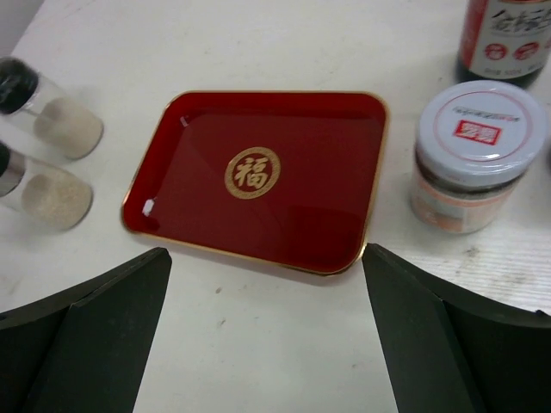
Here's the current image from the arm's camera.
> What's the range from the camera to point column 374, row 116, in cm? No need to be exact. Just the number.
30
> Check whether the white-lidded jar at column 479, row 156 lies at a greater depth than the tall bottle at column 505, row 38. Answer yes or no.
No
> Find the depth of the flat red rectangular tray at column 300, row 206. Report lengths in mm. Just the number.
294
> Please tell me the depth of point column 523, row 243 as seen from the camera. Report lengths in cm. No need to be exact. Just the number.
23
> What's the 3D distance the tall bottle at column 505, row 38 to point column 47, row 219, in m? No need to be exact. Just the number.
0.43
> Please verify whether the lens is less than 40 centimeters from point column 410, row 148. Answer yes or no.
Yes
